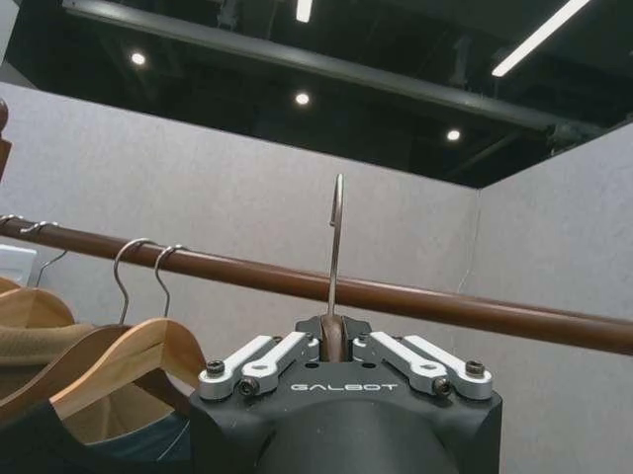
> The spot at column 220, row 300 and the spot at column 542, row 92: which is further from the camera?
The spot at column 542, row 92 is further away.
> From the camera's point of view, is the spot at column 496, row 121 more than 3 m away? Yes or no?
yes
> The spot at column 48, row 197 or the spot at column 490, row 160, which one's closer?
Should be the spot at column 48, row 197.
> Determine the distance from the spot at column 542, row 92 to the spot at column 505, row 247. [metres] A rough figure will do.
Straight line: 3.0 m.
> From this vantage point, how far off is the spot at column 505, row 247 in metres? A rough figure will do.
1.6 m or so.
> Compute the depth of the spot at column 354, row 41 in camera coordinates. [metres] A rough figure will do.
The depth is 3.1 m.
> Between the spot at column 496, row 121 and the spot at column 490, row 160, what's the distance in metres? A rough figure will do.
Around 0.6 m, point to point.
